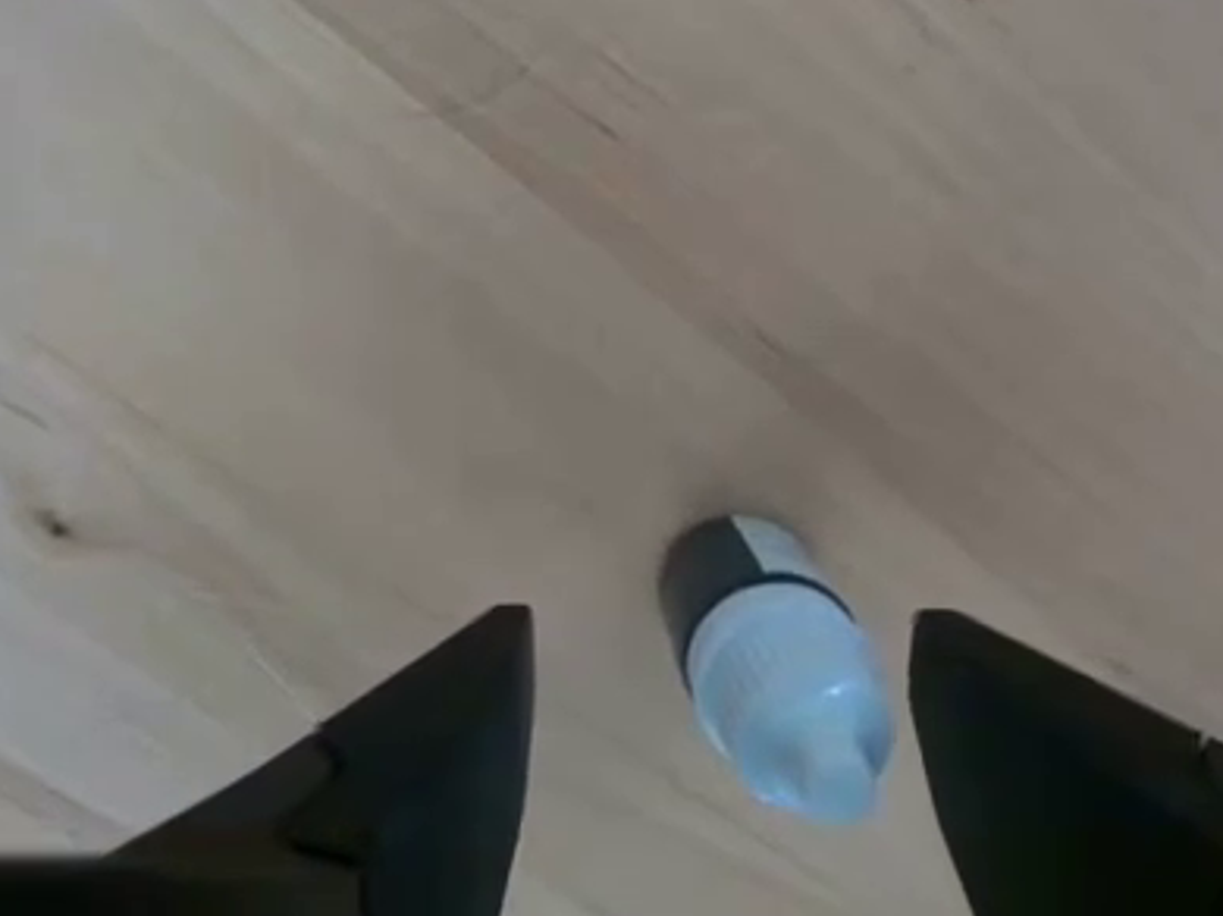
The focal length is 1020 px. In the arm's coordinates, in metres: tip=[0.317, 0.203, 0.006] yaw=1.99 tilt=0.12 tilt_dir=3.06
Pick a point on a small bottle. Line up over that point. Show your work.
Small bottle: at (772, 641)
Going straight down, the gripper lands at: (738, 656)
Gap right in the picture ≈ 0.001 m
Gap up in the picture ≈ 0.008 m
Picture right, in the arm's axes = (cos(yaw), sin(yaw)) = (cos(1.99), sin(1.99)) = (-0.407, 0.913)
Picture up, in the arm's axes = (-sin(yaw), cos(yaw)) = (-0.913, -0.407)
Move = gap right × picture right + gap up × picture up = 0.001 × (-0.407, 0.913) + 0.008 × (-0.913, -0.407) = (-0.008, -0.002) m
New position = tip + move = (0.317, 0.203) + (-0.008, -0.002) = (0.309, 0.201) m
Length of the move = √((-0.008)² + (-0.002)²) = 0.008 m
Lined up already (within 0.02 m)? 0.008 < 0.02, so yes
